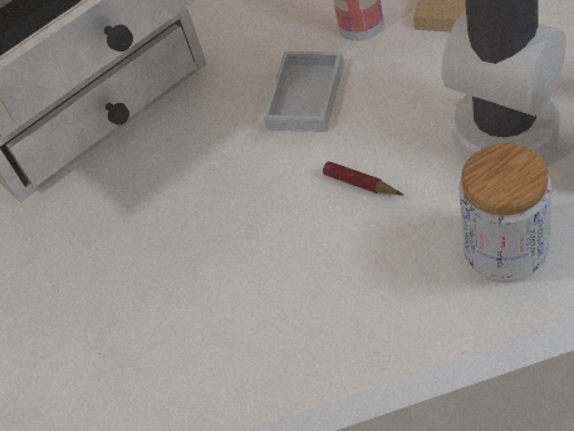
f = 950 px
Check whether the distance from the camera to pixel (327, 312) is below 240 cm. (Y/N)
Y
Depth comparison between the marker @ (358, 179) and the jar @ (505, 211): which is farther?
The marker is deeper.
Tell me how far into the scene the phone @ (30, 13) sits, measured from the camera.
It's roughly 108.1 cm from the lens.
Which is farther away in this picture, pixel (34, 6) or pixel (442, 426)?
Pixel (34, 6) is more distant.
Camera-to-pixel (109, 81) range?
It's about 117.1 cm away.
What's the distance between the phone @ (30, 13) and the jar @ (505, 211)?
I get 57.4 cm.
dist pixel (109, 81) to the marker @ (358, 179)?
Close to 33.4 cm.
Pick the nearer of pixel (148, 103) and pixel (480, 112).
That would be pixel (480, 112).
